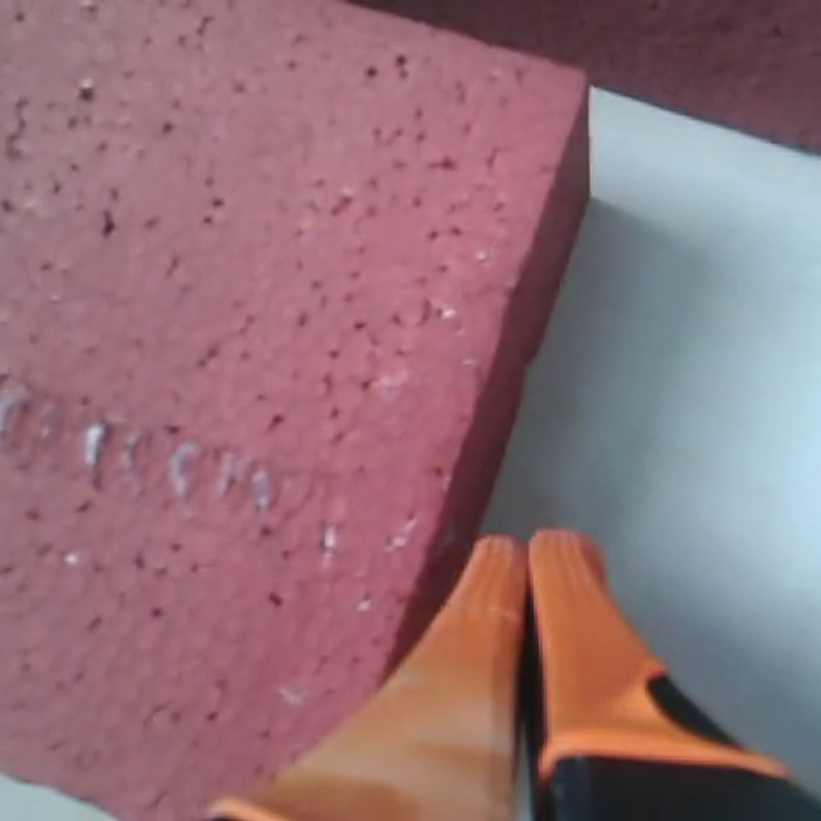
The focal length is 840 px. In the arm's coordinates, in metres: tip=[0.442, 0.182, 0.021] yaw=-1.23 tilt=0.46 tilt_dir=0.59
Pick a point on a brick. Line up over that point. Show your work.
Brick: pixel (286, 223)
Going straight down, the gripper lands at: (552, 562)
Offset right in the image ≈ -0.035 m
Offset up in the image ≈ 0.053 m
Image right, in the arm's axes = (cos(yaw), sin(yaw)) = (cos(-1.23), sin(-1.23)) = (0.334, -0.942)
Image up, in the arm's axes = (-sin(yaw), cos(yaw)) = (0.942, 0.334)
Move = offset right · image right + offset up · image up = -0.035 · (0.334, -0.942) + 0.053 · (0.942, 0.334) = (0.038, 0.051) m
Target = tip + move = (0.442, 0.182) + (0.038, 0.051) = (0.480, 0.233) m
Length of the move = √(0.038² + 0.051²) = 0.064 m
Lined up before the move (within 0.02 m)? 0.064 ≥ 0.02, so no
